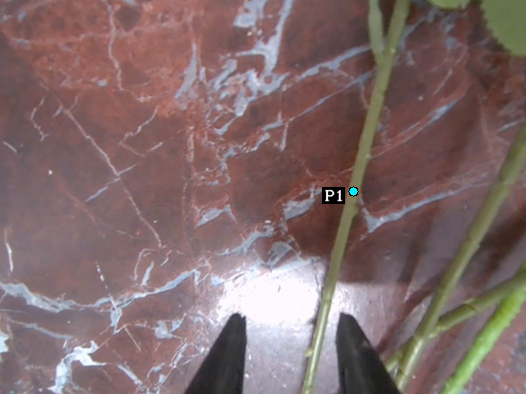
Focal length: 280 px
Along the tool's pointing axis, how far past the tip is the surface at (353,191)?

26 millimetres

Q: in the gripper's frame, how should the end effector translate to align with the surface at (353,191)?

25 millimetres right and 34 millimetres up

